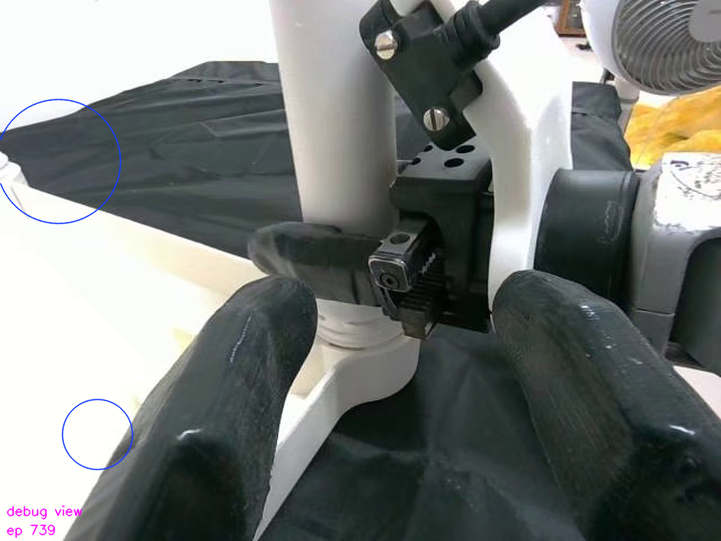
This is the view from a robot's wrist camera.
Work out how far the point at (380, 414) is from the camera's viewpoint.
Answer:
227 millimeters
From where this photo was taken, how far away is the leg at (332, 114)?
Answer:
147 millimeters
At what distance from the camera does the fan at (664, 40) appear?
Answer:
436 millimeters
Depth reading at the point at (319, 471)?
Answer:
204 millimeters
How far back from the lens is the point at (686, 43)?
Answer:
427 millimeters
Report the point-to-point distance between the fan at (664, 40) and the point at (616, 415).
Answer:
520 millimeters
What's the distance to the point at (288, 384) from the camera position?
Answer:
91 millimeters
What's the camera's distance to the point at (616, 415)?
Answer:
60 millimeters
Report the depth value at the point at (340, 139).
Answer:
152 millimeters
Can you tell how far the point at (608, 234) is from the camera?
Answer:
112 millimeters
